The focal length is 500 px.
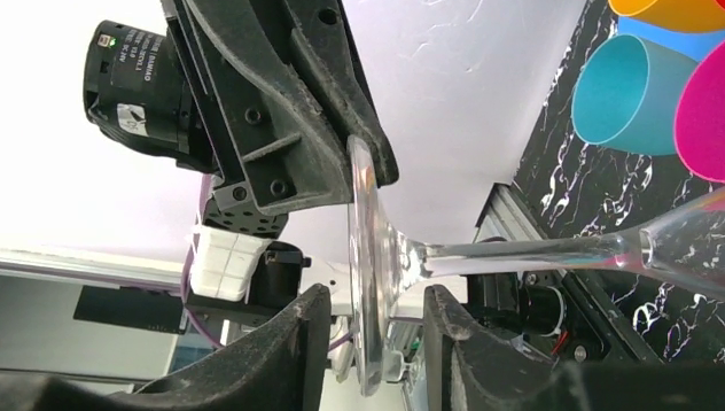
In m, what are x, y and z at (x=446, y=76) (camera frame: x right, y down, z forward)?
(0.131, -0.197, 0.767)

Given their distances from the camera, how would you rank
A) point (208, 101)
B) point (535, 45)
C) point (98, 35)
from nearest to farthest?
point (208, 101) → point (98, 35) → point (535, 45)

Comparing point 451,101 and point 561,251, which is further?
point 451,101

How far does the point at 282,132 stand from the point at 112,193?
2.363ft

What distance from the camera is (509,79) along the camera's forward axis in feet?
2.548

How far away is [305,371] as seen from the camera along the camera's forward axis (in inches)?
3.94

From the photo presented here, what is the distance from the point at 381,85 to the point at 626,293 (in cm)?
45.4

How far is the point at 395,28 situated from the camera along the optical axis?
28.70 inches

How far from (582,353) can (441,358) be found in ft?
1.812

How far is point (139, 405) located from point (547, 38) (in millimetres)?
815

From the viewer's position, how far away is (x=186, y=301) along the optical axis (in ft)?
1.754

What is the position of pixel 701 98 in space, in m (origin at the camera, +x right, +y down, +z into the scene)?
(0.203, -0.064, 0.285)

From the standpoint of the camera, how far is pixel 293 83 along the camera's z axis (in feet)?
0.548

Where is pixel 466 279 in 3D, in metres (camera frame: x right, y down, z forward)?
(0.126, 0.090, 0.592)

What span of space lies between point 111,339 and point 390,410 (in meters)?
1.844

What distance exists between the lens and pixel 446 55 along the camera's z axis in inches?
29.62

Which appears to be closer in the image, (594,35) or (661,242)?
(661,242)

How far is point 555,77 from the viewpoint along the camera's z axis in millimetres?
751

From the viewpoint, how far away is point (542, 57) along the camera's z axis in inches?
30.03

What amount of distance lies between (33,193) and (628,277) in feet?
2.799

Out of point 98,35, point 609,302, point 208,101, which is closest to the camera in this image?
point 208,101

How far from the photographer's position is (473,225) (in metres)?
0.900

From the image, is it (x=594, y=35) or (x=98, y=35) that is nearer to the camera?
(x=98, y=35)
